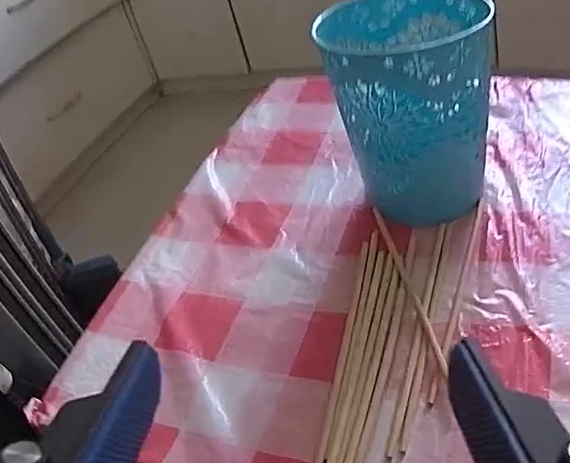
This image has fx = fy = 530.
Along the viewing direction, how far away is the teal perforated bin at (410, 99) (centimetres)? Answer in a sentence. Relative to the camera, the teal perforated bin at (410, 99) sits at a depth of 31.8 centimetres.
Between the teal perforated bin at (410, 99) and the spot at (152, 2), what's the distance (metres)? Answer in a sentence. The estimated distance from the spot at (152, 2) to the teal perforated bin at (410, 99) is 1.429 metres.
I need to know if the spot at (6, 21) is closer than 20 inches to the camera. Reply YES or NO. NO
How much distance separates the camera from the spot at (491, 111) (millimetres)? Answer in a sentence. The estimated depth of the spot at (491, 111) from the camera is 495 millimetres.
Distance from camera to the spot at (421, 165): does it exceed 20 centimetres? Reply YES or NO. YES
